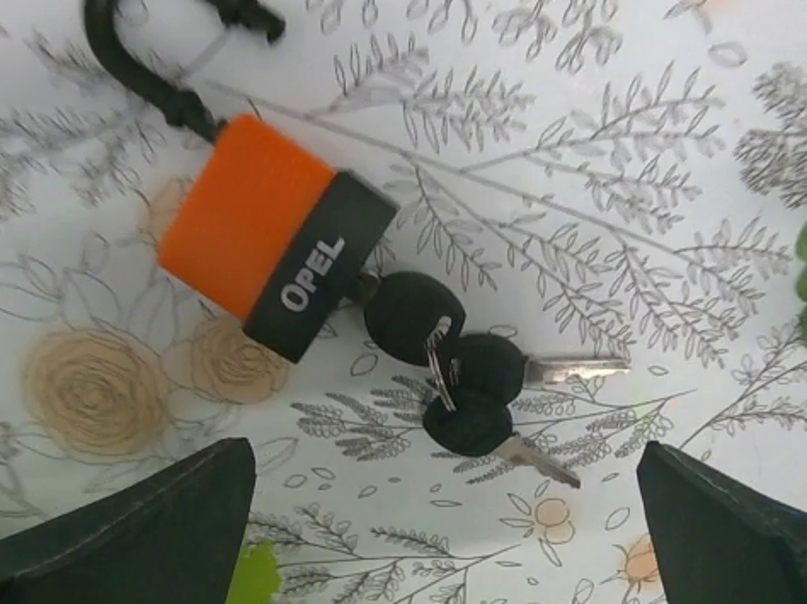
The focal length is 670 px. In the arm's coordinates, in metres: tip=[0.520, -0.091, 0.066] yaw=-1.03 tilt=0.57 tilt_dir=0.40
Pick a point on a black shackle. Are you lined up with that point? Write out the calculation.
Black shackle: at (237, 5)
Where the gripper would land: (436, 402)
Gap right in the image: about -0.045 m
Gap up in the image: about 0.097 m
Image right, in the arm's axes = (cos(yaw), sin(yaw)) = (cos(-1.03), sin(-1.03)) = (0.515, -0.857)
Image up, in the arm's axes = (-sin(yaw), cos(yaw)) = (0.857, 0.515)
Move = gap right * image right + gap up * image up = -0.045 * (0.515, -0.857) + 0.097 * (0.857, 0.515) = (0.060, 0.089) m
New position = tip + move = (0.520, -0.091) + (0.060, 0.089) = (0.580, -0.002) m
Length of the move = sqrt(0.060^2 + 0.089^2) = 0.107 m
Lined up (within 0.02 m)? 0.107 >= 0.02, so no
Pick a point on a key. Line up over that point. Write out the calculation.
Key: at (479, 429)
Where the gripper would land: (436, 402)
Gap right in the image: about 0.011 m
Gap up in the image: about -0.008 m
Image right, in the arm's axes = (cos(yaw), sin(yaw)) = (cos(-1.03), sin(-1.03)) = (0.515, -0.857)
Image up, in the arm's axes = (-sin(yaw), cos(yaw)) = (0.857, 0.515)
Move = gap right * image right + gap up * image up = 0.011 * (0.515, -0.857) + (-0.008) * (0.857, 0.515) = (-0.001, -0.014) m
New position = tip + move = (0.520, -0.091) + (-0.001, -0.014) = (0.519, -0.105) m
Length of the move = sqrt((-0.001)^2 + (-0.014)^2) = 0.014 m
Lined up before moving (within 0.02 m)? 0.014 < 0.02, so yes
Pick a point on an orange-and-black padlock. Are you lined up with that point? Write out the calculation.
Orange-and-black padlock: at (274, 233)
Where the gripper would land: (436, 402)
Gap right in the image: about -0.037 m
Gap up in the image: about 0.047 m
Image right, in the arm's axes = (cos(yaw), sin(yaw)) = (cos(-1.03), sin(-1.03)) = (0.515, -0.857)
Image up, in the arm's axes = (-sin(yaw), cos(yaw)) = (0.857, 0.515)
Move = gap right * image right + gap up * image up = -0.037 * (0.515, -0.857) + 0.047 * (0.857, 0.515) = (0.021, 0.056) m
New position = tip + move = (0.520, -0.091) + (0.021, 0.056) = (0.541, -0.035) m
Length of the move = sqrt(0.021^2 + 0.056^2) = 0.060 m
Lined up (within 0.02 m)? 0.060 >= 0.02, so no
